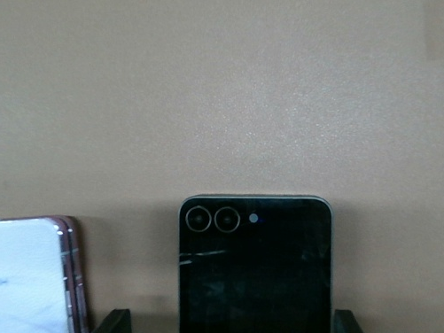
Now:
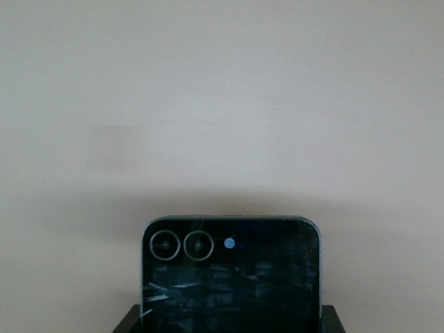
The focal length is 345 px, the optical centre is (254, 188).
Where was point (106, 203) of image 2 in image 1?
out of view
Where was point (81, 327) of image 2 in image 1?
[430, 255]
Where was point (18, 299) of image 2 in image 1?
[349, 229]
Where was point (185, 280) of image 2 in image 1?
moved
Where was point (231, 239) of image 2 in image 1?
moved
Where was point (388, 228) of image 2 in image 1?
out of view
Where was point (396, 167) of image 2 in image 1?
out of view
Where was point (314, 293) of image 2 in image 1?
moved
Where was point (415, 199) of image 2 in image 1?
out of view
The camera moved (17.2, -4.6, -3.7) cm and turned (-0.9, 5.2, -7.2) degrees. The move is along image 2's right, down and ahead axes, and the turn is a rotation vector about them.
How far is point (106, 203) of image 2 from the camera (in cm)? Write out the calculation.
Match in image 1: out of view, so can't triangulate
Depth by eye: about 20.6 cm
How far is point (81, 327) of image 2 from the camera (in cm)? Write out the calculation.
Match in image 1: (430, 255)
Lens distortion: small
Without the rotation = (430, 255) rotated by (0.9, -5.2, 7.2) degrees = (383, 266)
Shift in x = 383 - 81 = 302 px
Pixels from centre = 383 - 254 = 129 px
Depth = (focal length * move right - pixels from centre * move ahead) / shift = (345 * 17.2 - 129 * (-3.7)) / 302 = (5934 - (-477.3)) / 302 = 6411.3 / 302 = 21.2 cm
